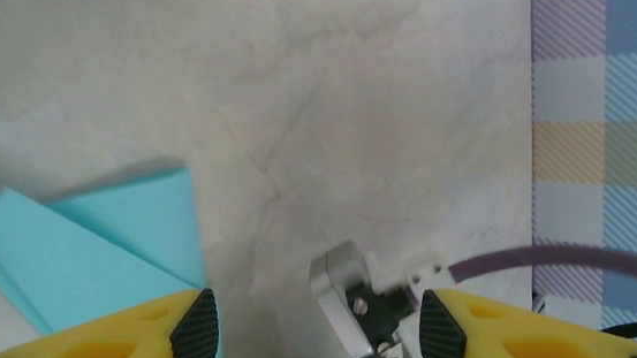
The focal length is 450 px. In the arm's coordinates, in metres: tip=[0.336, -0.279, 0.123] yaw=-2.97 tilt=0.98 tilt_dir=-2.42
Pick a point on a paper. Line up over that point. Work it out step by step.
Paper: at (90, 244)
Spot straight below the gripper: (80, 242)
Error right in the image ≈ 0.004 m
Error up in the image ≈ -0.002 m
Image right, in the arm's axes = (cos(yaw), sin(yaw)) = (cos(-2.97), sin(-2.97)) = (-0.985, -0.171)
Image up, in the arm's axes = (-sin(yaw), cos(yaw)) = (0.171, -0.985)
Move = error right × image right + error up × image up = 0.004 × (-0.985, -0.171) + (-0.002) × (0.171, -0.985) = (-0.004, 0.001) m
Goal = tip + move = (0.336, -0.279) + (-0.004, 0.001) = (0.332, -0.278) m
Length of the move = √((-0.004)² + 0.001²) = 0.004 m
Lined up before the move (within 0.02 m)? 0.004 < 0.02, so yes
